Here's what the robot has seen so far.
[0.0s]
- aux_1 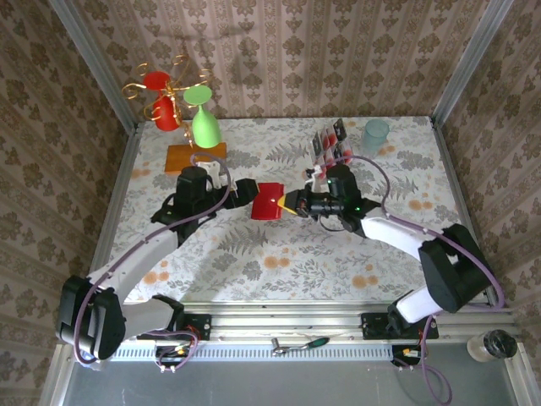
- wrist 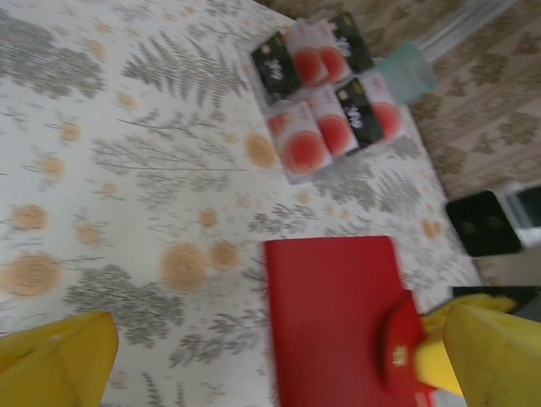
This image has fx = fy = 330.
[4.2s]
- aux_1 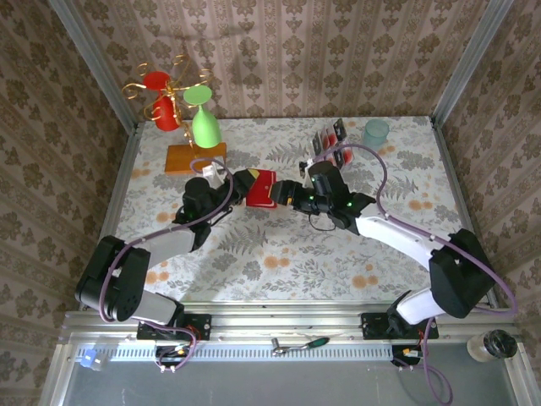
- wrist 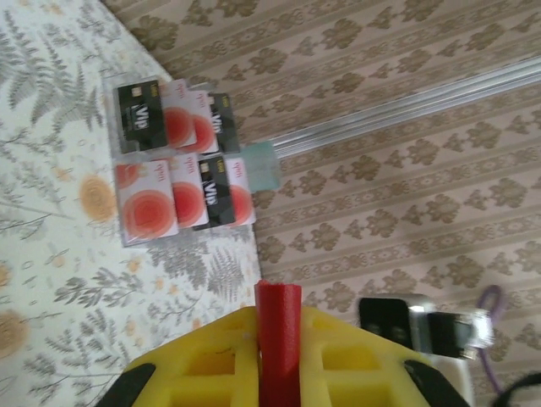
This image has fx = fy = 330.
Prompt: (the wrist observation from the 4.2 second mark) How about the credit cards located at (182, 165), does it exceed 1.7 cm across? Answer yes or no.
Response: yes

